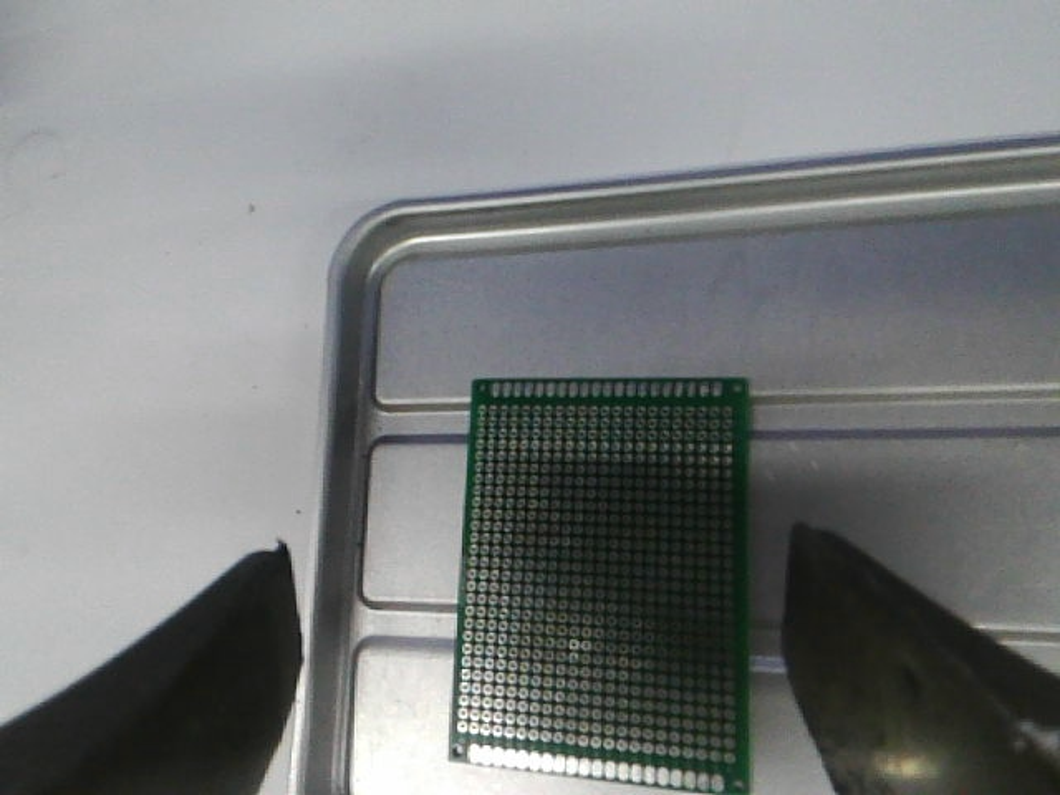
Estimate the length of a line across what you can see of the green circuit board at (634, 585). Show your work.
Real size ≈ 6.0 cm
Endpoints: (461, 585), (746, 585)
Apparent size = 746 - 461 = 285 px
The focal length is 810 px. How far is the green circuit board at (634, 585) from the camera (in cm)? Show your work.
Depth = focal length × real size / apparent size = 810 × 6.0 / 285 = 17.1 cm
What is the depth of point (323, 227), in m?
0.212
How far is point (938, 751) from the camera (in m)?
0.077
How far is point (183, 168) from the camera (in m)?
0.228
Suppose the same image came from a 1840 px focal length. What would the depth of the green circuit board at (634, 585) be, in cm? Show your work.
Depth = focal length × real size / apparent size = 1840 × 6.0 / 285 = 38.7 cm
